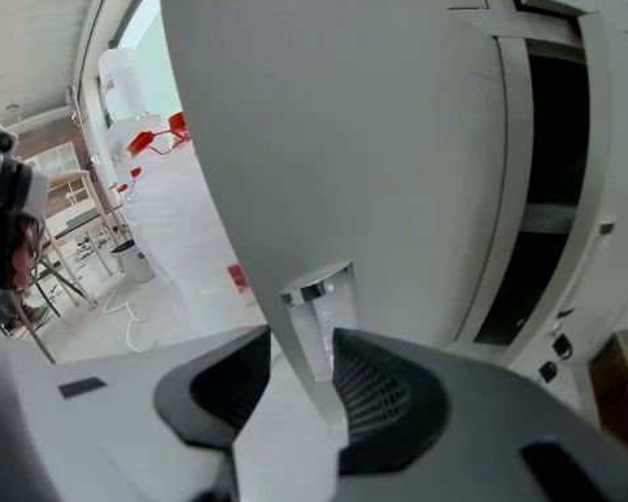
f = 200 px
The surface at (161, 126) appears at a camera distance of 856 millimetres.
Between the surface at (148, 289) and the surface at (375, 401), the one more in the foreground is the surface at (375, 401).
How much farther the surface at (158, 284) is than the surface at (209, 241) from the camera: 510 millimetres.
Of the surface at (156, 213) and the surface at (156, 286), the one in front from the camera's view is the surface at (156, 213).
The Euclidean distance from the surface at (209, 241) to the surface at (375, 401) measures 284 millimetres.
